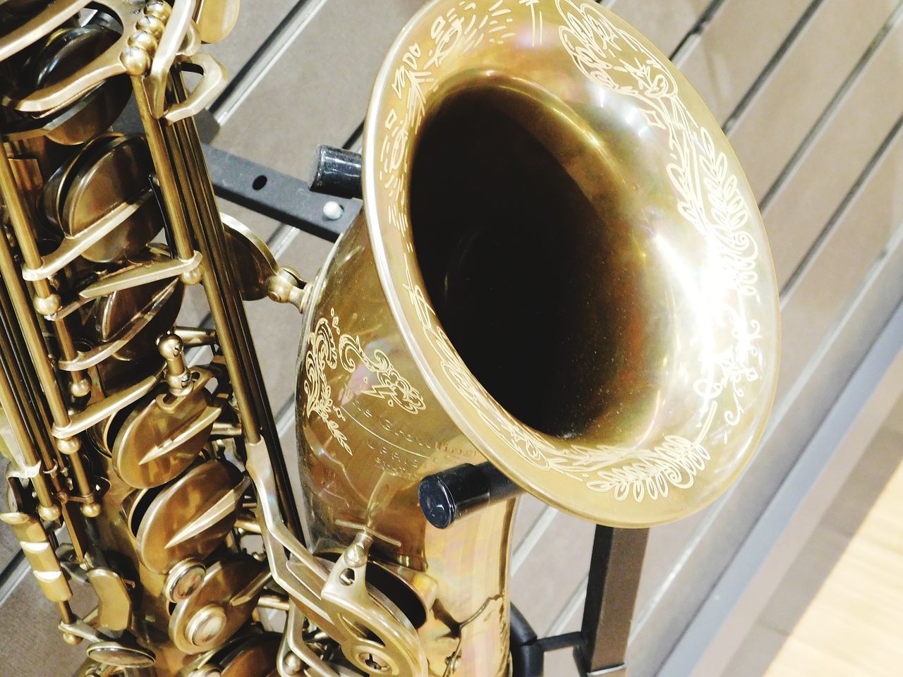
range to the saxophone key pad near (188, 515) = 15 in
